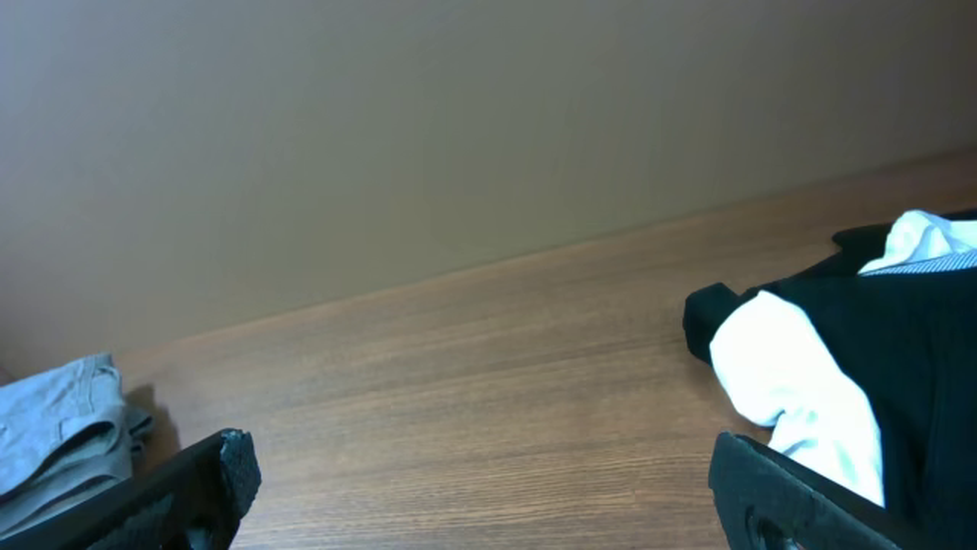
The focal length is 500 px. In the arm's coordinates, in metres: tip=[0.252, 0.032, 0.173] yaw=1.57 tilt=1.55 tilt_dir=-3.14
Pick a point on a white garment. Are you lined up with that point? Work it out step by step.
White garment: pixel (791, 391)
Spot straight below the gripper: below the image
Error right in the image ~ 0.134 m
Error up in the image ~ 0.156 m
Image right, in the arm's axes = (cos(yaw), sin(yaw)) = (cos(1.57), sin(1.57)) = (0.001, 1.000)
Image up, in the arm's axes = (-sin(yaw), cos(yaw)) = (-1.000, 0.001)
Move = error right * image right + error up * image up = 0.134 * (0.001, 1.000) + 0.156 * (-1.000, 0.001) = (-0.156, 0.134) m
Target = tip + move = (0.252, 0.032) + (-0.156, 0.134) = (0.096, 0.166) m
Distance to move = sqrt((-0.156)**2 + 0.134**2) = 0.206 m
Lined up (within 0.02 m)? 0.206 >= 0.02, so no
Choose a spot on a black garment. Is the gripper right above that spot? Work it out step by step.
Black garment: pixel (893, 323)
Spot straight below the gripper: below the image
Error right in the image ~ 0.224 m
Error up in the image ~ 0.205 m
Image right, in the arm's axes = (cos(yaw), sin(yaw)) = (cos(1.57), sin(1.57)) = (0.001, 1.000)
Image up, in the arm's axes = (-sin(yaw), cos(yaw)) = (-1.000, 0.001)
Move = error right * image right + error up * image up = 0.224 * (0.001, 1.000) + 0.205 * (-1.000, 0.001) = (-0.205, 0.224) m
Target = tip + move = (0.252, 0.032) + (-0.205, 0.224) = (0.047, 0.256) m
Distance to move = sqrt((-0.205)**2 + 0.224**2) = 0.304 m
Lined up (within 0.02 m)? 0.304 >= 0.02, so no
